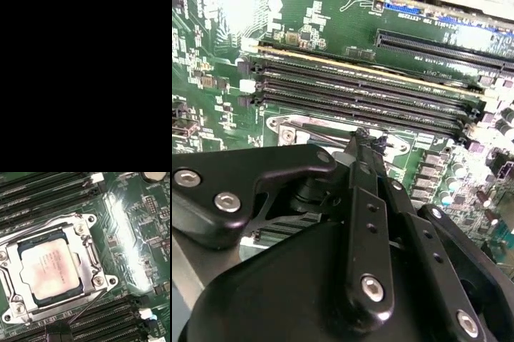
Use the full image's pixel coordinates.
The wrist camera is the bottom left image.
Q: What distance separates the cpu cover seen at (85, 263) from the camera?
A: 20.4 centimetres
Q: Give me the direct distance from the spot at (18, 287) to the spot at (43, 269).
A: 2.5 centimetres
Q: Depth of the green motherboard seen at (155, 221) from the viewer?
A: 22.2 centimetres
